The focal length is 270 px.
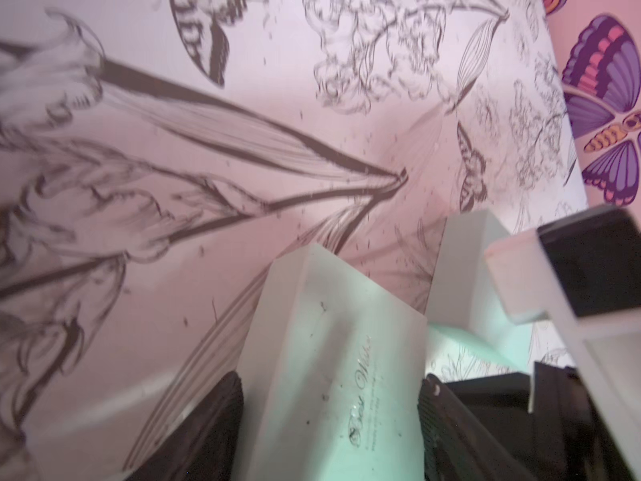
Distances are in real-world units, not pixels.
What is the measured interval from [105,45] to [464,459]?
19.1cm

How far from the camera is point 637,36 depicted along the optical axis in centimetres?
38.4

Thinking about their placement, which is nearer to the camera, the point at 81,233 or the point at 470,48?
the point at 81,233

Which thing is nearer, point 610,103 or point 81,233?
point 81,233

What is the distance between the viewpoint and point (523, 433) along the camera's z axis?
0.10m

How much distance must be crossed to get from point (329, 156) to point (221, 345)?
0.12m

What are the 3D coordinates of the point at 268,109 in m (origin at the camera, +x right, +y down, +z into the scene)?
(-0.030, -0.071, 0.156)

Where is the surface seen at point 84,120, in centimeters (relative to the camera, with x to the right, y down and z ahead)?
(-9.6, -4.6, 11.4)

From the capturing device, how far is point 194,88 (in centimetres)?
13.7

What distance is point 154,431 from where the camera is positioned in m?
0.12

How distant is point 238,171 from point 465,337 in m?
0.19

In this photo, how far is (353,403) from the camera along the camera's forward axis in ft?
0.35

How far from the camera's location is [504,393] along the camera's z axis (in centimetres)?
12.8

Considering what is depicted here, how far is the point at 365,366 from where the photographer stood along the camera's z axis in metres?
0.12

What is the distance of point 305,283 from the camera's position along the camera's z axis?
0.11 m

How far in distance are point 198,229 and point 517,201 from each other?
0.35 m

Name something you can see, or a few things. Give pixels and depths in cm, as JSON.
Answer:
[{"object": "jewelry box", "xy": [336, 366], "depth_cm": 10.7}]

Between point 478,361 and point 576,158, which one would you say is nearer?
point 478,361
